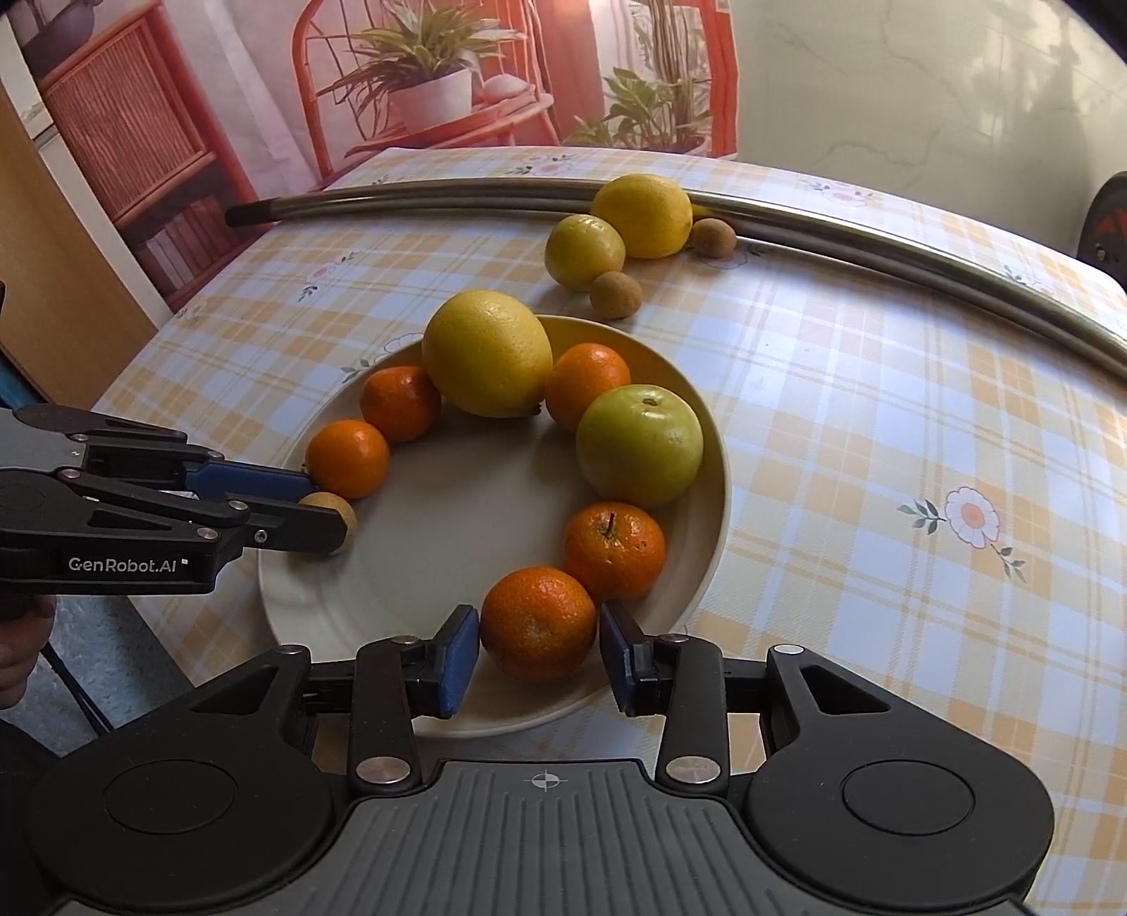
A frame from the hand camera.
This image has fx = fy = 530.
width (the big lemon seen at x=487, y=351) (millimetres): 59
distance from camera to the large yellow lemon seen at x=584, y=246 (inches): 10.5
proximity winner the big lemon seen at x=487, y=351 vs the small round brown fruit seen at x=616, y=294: big lemon
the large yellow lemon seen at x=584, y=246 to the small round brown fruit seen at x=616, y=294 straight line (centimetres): 3.4
